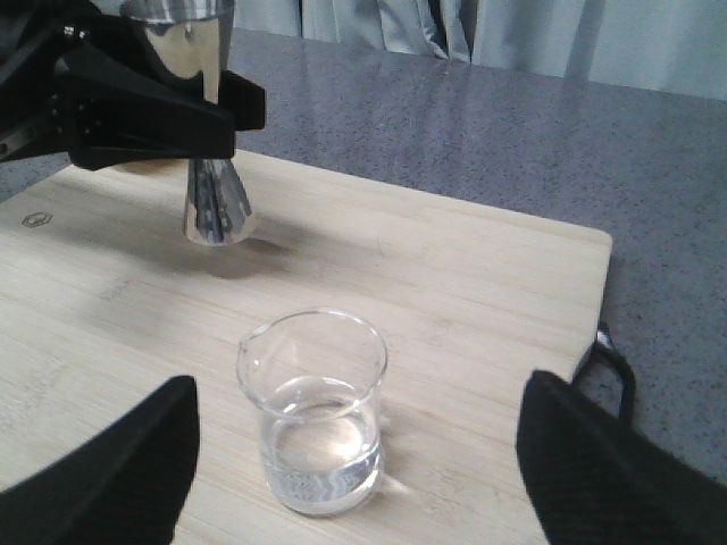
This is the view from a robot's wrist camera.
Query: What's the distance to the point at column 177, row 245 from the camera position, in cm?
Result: It's 33.5 cm away.
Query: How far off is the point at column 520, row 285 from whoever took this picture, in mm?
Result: 308 mm, roughly.
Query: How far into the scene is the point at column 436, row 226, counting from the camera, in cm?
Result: The depth is 35.4 cm.
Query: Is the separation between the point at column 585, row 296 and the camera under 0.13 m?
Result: nope
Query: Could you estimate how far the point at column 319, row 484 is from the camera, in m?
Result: About 0.191 m.
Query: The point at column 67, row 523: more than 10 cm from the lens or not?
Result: nope
